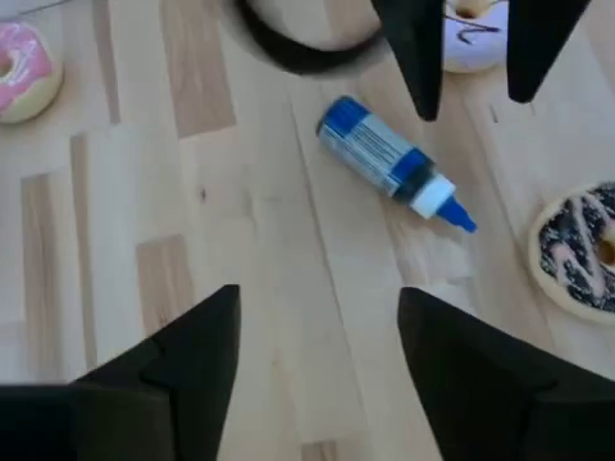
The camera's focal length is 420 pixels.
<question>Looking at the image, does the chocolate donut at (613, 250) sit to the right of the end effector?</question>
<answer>Yes</answer>
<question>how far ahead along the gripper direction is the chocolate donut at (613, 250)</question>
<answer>12.8 centimeters</answer>
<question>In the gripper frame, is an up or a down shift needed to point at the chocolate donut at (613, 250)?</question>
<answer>Down</answer>
